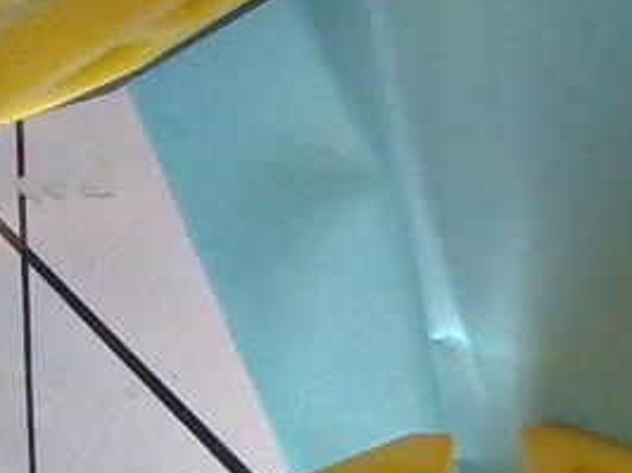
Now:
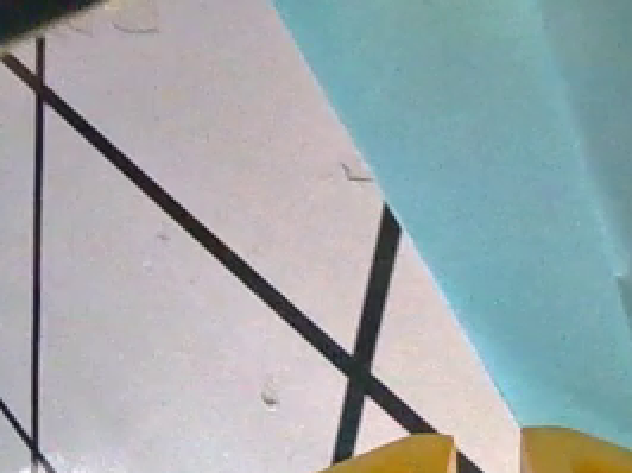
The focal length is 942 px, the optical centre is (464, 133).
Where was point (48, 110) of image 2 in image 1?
[31, 270]
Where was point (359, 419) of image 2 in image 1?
out of view
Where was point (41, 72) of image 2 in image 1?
[24, 234]
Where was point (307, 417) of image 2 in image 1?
out of view
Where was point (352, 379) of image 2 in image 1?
out of view
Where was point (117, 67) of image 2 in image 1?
[82, 228]
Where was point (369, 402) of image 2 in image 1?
out of view
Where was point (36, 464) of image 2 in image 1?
out of view
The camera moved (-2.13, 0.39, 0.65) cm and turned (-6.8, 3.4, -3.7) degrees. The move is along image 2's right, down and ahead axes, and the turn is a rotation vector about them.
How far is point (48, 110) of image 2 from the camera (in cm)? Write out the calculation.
In image 1: (31, 270)
Lens distortion: small
Corrected for the turn = (31, 270) rotated by (6.8, -3.4, 3.7) degrees = (-39, 129)
Shift in x = -39 − 48 = -87 px
Pixels from centre = -39 − 464 = -503 px
Depth = (focal length × move right − pixels from centre × move ahead) ÷ shift = (942 × (-2.13) − (-503) × 0.65) ÷ (-87) = (-2006.46 − (-326.95)) ÷ (-87) = -1679.51 ÷ (-87) = 19.3 cm
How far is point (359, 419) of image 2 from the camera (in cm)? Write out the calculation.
In image 1: out of view, so can't triangulate
Depth by eye ≈ 13.6 cm
